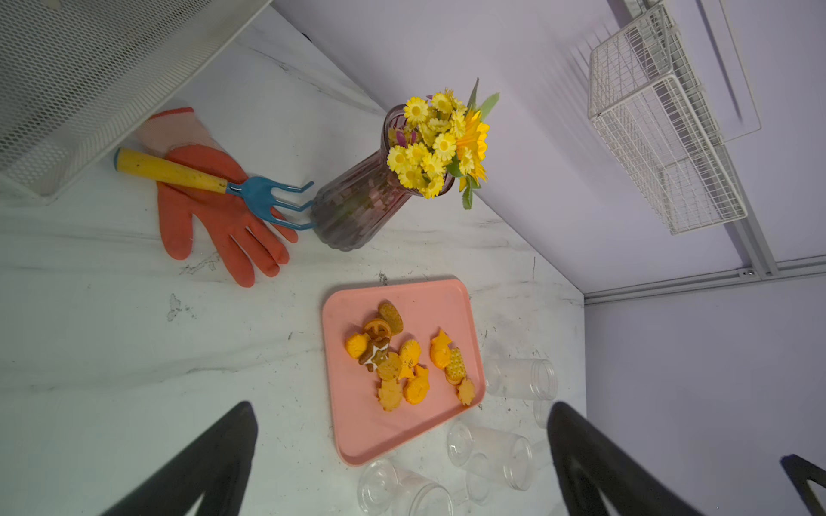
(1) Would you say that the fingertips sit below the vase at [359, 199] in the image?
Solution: Yes.
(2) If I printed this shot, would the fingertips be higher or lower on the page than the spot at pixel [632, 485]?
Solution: Higher.
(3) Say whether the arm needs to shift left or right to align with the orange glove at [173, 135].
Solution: Left.
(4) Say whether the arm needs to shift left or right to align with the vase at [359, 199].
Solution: Left.
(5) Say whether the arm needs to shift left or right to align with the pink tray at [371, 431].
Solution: Left.
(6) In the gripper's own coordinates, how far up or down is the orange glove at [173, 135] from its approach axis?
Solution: Up: 51 millimetres.
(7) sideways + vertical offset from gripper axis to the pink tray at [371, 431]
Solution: Left: 50 millimetres, down: 311 millimetres.
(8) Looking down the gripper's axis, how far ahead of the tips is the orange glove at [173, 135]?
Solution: 309 millimetres.
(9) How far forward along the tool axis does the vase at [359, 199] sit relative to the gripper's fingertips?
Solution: 282 millimetres.
